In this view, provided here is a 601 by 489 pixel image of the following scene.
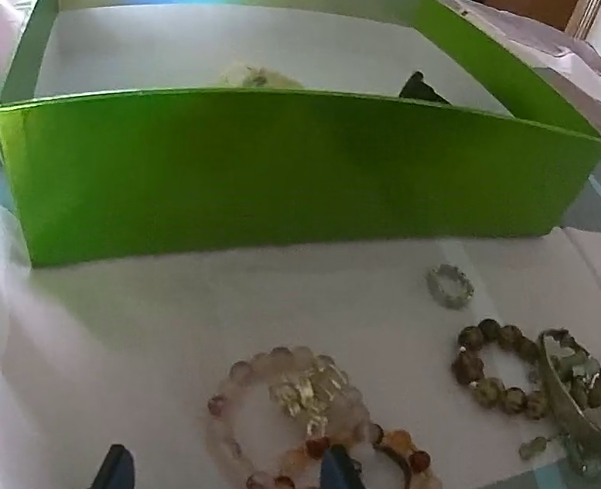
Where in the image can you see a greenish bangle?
(568, 407)

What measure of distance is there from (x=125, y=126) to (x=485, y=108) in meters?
0.252

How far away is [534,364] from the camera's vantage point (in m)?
0.193

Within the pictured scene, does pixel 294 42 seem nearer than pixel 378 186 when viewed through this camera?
No

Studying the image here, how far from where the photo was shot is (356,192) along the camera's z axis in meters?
0.191

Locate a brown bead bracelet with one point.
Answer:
(494, 370)

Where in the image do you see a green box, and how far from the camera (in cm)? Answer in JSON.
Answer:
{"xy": [287, 175], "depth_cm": 17.3}

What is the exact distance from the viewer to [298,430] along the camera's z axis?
14.6 cm

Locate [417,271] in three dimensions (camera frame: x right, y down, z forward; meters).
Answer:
(0.053, 0.011, 0.213)

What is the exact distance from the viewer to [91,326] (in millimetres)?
154

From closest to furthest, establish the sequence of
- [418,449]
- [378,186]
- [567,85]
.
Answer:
[418,449] < [378,186] < [567,85]

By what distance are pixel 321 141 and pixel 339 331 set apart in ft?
0.231

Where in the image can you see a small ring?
(448, 285)

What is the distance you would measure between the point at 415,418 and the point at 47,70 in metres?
0.251

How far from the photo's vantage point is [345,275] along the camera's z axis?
0.200 m

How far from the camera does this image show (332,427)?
14.8 centimetres

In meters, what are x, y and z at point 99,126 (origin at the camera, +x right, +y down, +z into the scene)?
(-0.059, -0.038, 0.132)

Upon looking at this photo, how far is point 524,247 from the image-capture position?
0.252 meters

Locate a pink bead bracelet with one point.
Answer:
(264, 401)

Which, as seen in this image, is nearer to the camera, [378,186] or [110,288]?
[110,288]

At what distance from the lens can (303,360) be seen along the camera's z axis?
6.53 inches

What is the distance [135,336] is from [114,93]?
0.083 m

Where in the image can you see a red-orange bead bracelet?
(421, 461)
